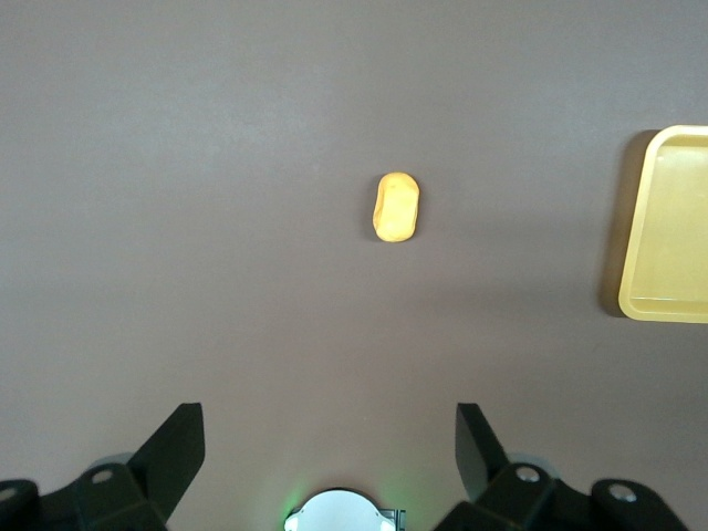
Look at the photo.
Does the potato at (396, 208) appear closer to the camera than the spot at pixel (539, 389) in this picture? Yep.
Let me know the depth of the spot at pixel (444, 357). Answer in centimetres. That's 64.9 centimetres.
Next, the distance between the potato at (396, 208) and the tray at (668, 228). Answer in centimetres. Close to 38.7 centimetres.
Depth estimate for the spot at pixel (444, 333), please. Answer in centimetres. That's 64.0 centimetres.
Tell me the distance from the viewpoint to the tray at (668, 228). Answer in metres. Somewhere near 0.594 metres.
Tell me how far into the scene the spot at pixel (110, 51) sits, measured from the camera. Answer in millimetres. 570 millimetres.
